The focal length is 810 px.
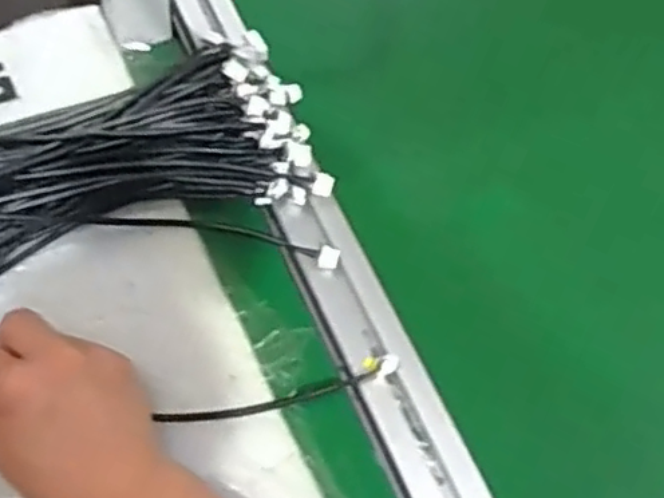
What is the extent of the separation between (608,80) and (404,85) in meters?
0.17

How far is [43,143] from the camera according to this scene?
480 millimetres

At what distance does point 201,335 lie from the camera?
1.508 ft

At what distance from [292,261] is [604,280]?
24.8 centimetres

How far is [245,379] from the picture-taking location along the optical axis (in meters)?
0.45

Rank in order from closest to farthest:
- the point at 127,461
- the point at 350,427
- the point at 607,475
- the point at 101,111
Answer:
1. the point at 127,461
2. the point at 350,427
3. the point at 101,111
4. the point at 607,475

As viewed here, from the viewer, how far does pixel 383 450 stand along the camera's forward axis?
449 millimetres

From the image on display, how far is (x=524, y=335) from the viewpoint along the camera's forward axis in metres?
0.62

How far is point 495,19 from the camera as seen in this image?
2.255ft

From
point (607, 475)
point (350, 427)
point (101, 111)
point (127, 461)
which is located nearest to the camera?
point (127, 461)

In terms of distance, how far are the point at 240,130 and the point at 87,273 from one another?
0.13 m

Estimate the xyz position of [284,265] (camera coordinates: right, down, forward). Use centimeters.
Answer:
(-3.0, 1.0, 49.8)

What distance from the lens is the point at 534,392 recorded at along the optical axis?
614 mm

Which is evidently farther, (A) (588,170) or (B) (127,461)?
(A) (588,170)

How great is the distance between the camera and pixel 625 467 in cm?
57.8

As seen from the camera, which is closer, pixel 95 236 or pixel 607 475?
pixel 95 236

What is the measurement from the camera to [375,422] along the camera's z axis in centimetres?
45.6

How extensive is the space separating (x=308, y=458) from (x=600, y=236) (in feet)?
0.98

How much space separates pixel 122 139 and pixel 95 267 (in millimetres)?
84

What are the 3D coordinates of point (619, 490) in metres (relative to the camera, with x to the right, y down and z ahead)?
(0.199, 0.168, 0.576)

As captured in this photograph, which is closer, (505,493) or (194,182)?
(194,182)

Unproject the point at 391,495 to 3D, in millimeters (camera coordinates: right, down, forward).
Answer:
(32, 132, 437)

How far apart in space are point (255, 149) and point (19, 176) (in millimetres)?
144
